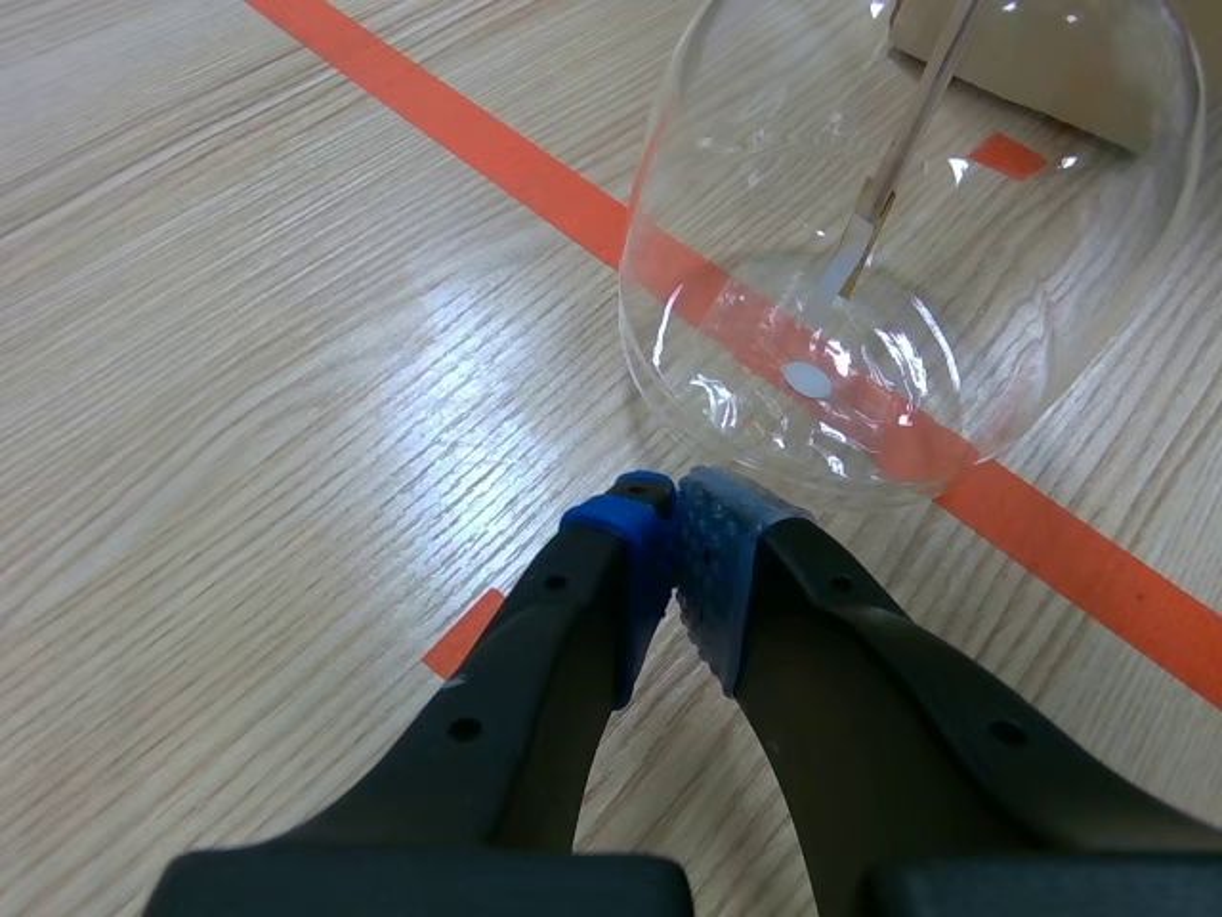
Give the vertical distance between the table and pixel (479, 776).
About 8.1 cm

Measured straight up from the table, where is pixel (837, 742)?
About 6.2 cm

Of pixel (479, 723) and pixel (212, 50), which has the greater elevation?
Pixel (479, 723)

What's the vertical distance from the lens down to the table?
About 14.7 cm

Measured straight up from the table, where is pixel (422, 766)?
About 8.0 cm

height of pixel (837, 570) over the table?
About 6.3 cm

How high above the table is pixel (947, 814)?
About 7.8 cm

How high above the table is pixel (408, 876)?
About 9.7 cm

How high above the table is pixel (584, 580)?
About 6.0 cm

